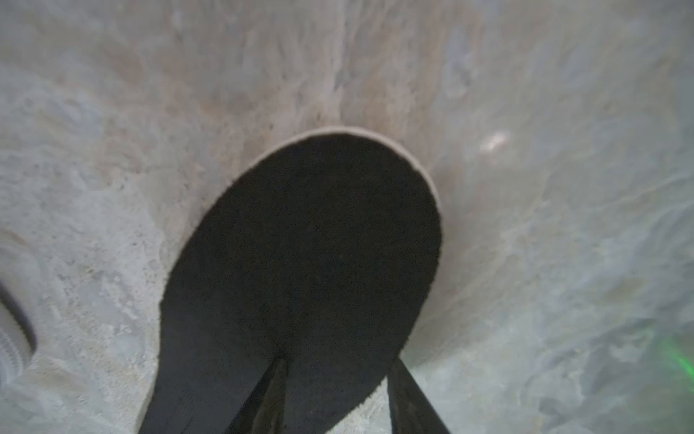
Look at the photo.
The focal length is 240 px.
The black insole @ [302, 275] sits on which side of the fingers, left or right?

Left for the black insole @ [302, 275].

